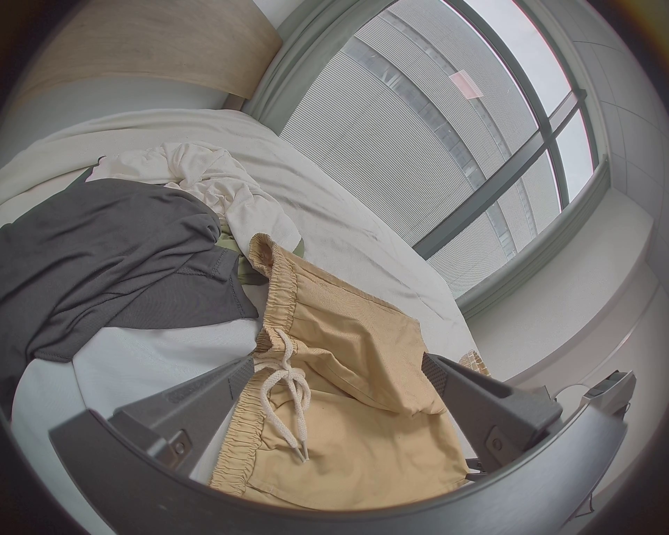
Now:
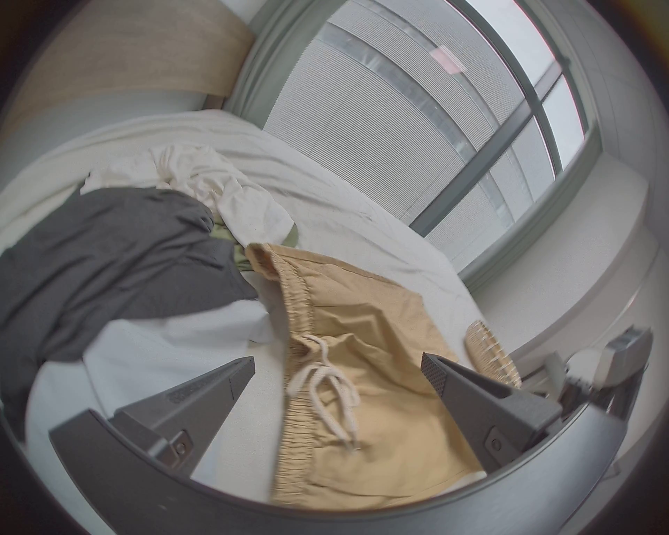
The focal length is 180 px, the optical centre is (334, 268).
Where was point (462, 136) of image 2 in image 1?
[472, 162]
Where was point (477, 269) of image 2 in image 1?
[475, 297]
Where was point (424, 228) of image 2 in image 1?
[427, 251]
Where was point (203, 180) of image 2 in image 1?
[214, 184]
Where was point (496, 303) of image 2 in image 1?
[489, 333]
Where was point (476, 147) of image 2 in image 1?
[486, 175]
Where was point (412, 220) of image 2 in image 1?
[415, 242]
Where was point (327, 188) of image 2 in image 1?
[336, 203]
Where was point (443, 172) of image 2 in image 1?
[451, 197]
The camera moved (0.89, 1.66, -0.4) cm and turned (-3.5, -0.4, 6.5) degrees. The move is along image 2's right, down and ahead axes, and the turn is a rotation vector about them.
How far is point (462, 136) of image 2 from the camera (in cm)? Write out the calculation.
Same point in image 1: (472, 162)
Lens distortion: too large to triangulate
Depth by eye ≈ 93.4 cm
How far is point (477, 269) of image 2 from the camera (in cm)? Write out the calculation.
Same point in image 1: (475, 297)
Lens distortion: too large to triangulate
Depth by eye ≈ 143.1 cm
